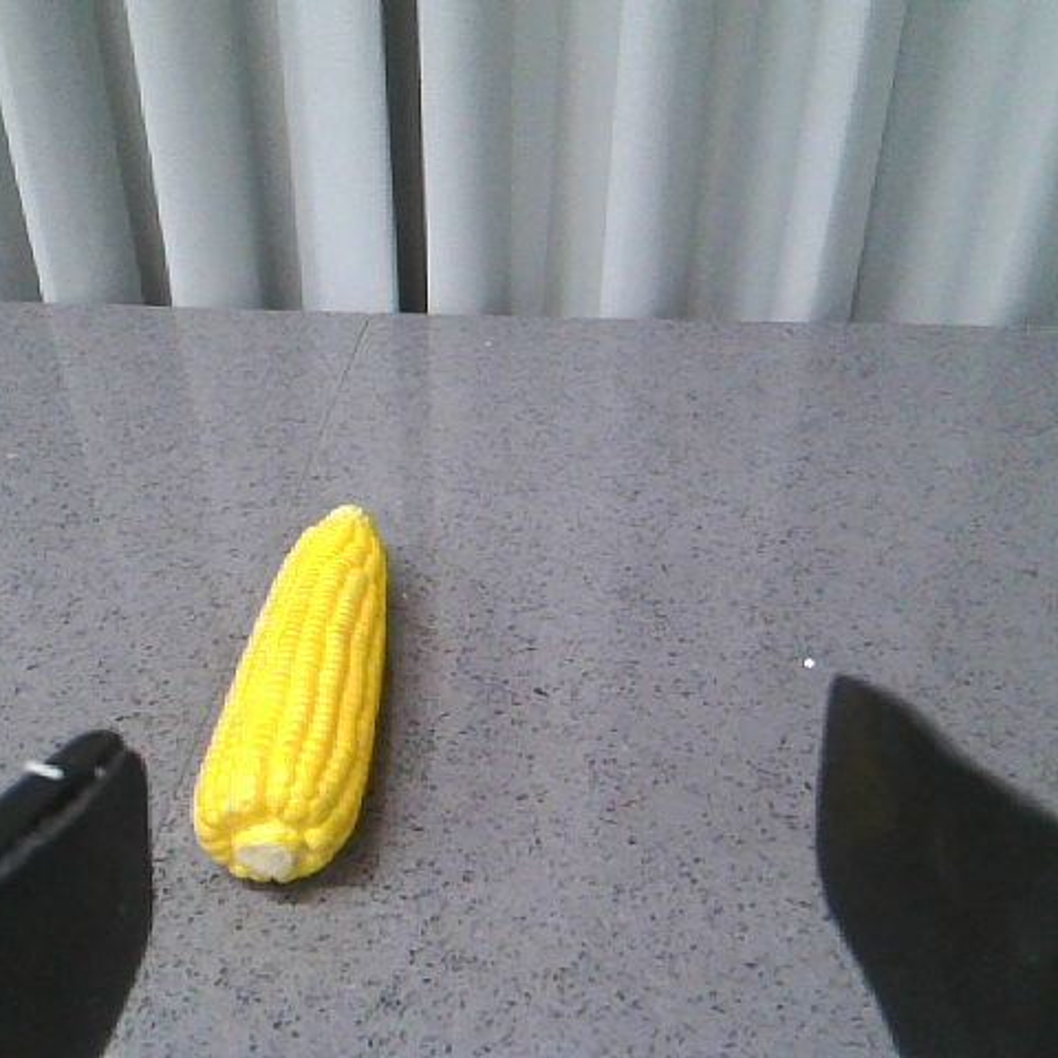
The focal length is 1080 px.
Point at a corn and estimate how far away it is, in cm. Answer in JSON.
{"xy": [283, 781], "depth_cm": 32.1}
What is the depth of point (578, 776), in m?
0.38
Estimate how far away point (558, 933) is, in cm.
32.7
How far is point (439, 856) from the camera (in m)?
0.35
